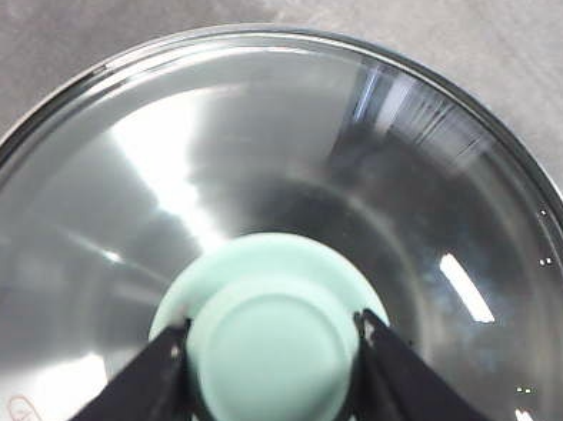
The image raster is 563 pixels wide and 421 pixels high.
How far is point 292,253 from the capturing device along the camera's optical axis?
0.390 ft

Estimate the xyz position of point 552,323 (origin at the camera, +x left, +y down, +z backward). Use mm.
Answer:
(-65, 27, -158)

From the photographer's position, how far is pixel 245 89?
0.160 meters

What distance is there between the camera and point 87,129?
6.15 inches

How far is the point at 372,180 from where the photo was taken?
16.5 cm

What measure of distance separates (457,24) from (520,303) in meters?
0.198

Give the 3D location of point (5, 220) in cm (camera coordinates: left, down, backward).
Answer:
(6.6, 0.2, -15.4)

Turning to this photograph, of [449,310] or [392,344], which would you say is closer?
[392,344]

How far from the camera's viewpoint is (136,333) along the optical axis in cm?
15.9

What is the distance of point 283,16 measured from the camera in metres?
0.317

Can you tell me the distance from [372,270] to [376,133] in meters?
0.035

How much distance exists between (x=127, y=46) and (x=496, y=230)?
0.213 m

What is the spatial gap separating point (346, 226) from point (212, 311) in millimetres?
67

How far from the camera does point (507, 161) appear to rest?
0.533 feet

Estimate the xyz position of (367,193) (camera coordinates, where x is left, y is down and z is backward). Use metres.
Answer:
(-0.022, -0.004, -0.166)

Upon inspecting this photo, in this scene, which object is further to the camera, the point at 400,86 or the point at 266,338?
the point at 400,86

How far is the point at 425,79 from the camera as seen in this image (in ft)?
0.536

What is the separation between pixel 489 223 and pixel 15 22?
0.825ft

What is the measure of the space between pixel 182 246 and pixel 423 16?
0.212m

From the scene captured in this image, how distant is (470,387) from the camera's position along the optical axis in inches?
6.30

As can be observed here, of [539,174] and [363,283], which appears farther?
[539,174]
